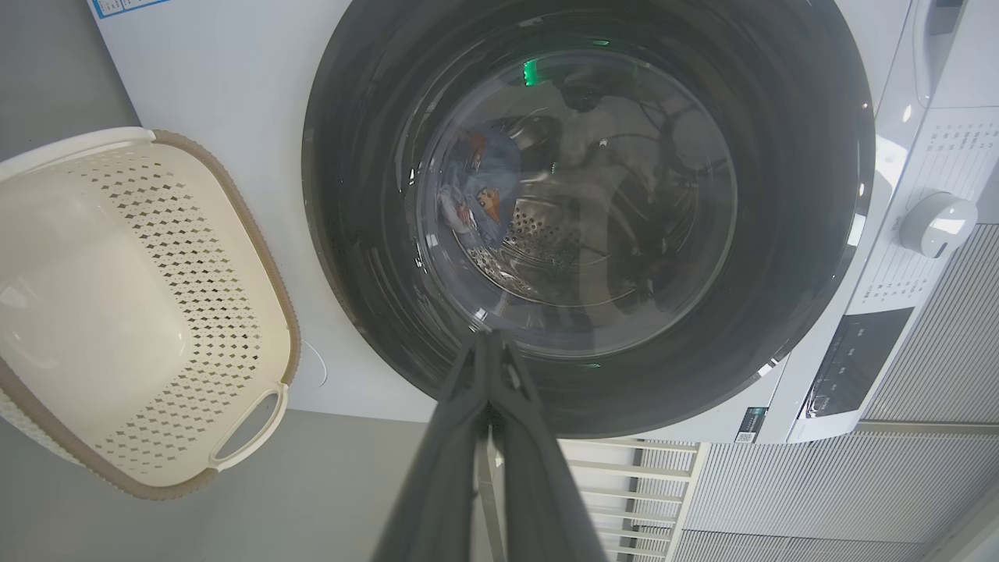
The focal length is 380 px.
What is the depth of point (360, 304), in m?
0.370
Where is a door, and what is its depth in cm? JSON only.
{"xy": [352, 233], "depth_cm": 34.2}
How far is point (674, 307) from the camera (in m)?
0.359
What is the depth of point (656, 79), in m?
0.294
